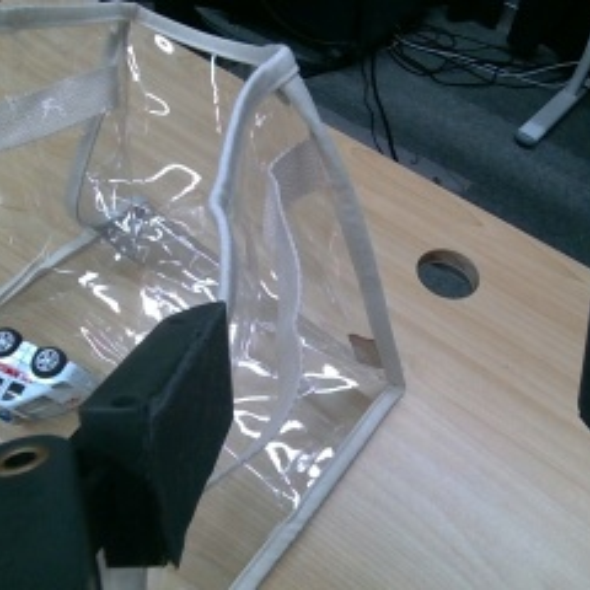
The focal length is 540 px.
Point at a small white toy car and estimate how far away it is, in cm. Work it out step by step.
Pixel: (23, 374)
Edges: (11, 418), (41, 348)
Span in the image = sqrt((41 - 11)^2 + (418 - 348)^2) = 76 px
True span: about 3.9 cm
Depth = focal length * true span / span in the image = 540 * 3.9 / 76 = 27.7 cm
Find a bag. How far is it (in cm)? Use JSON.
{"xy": [94, 178], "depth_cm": 35.6}
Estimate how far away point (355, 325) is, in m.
0.302
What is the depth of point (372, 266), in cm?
26.3
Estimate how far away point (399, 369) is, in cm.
32.5
